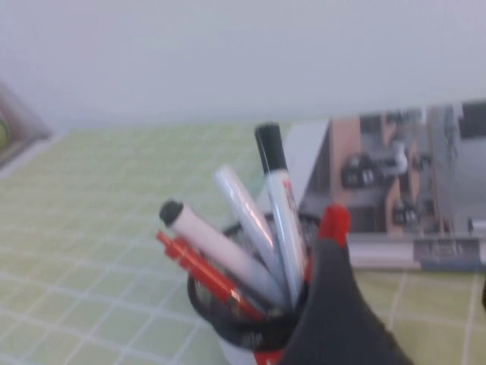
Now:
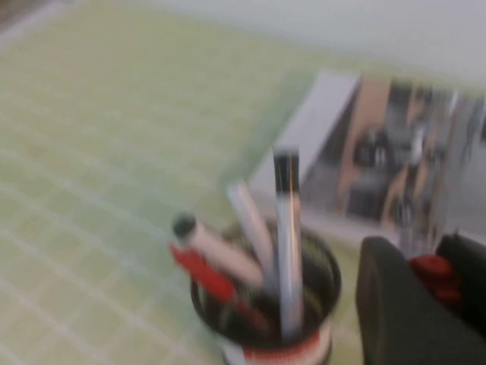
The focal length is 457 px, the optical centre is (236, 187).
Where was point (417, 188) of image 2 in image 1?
[413, 192]
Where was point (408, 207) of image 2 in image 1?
[410, 211]
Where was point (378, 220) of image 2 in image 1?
[384, 230]
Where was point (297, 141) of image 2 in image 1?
hidden
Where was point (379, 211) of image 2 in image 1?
[382, 222]
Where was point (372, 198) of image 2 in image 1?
[371, 213]
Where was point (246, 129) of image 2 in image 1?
hidden
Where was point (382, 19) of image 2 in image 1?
[334, 67]
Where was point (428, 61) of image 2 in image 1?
[389, 94]
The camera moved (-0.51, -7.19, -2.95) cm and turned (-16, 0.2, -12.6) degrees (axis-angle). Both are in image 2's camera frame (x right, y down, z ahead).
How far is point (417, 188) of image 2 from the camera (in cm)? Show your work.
In image 1: (413, 192)
Lens distortion: small
Corrected for the turn = (413, 192) rotated by (16, -0.2, 12.6) degrees = (424, 103)
Shift in y = 103 - 188 = -85 px
Pixels from centre = 103 - 187 = -84 px
Depth = (focal length * move down - pixels from centre * move ahead) / shift = (457 * (-7.19) - (-84) * (-2.95)) / (-85) = (-3285.83 - 247.8) / (-85) = -3533.63 / (-85) = 41.6 cm
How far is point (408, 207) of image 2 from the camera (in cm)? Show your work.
In image 1: (410, 211)
Lens distortion: small
Corrected for the turn = (410, 211) rotated by (16, -0.2, 12.6) degrees = (415, 121)
Shift in y = 121 - 207 = -86 px
Pixels from centre = 121 - 187 = -66 px
Depth = (focal length * move down - pixels from centre * move ahead) / shift = (457 * (-7.19) - (-66) * (-2.95)) / (-86) = (-3285.83 - 194.7) / (-86) = -3480.53 / (-86) = 40.5 cm
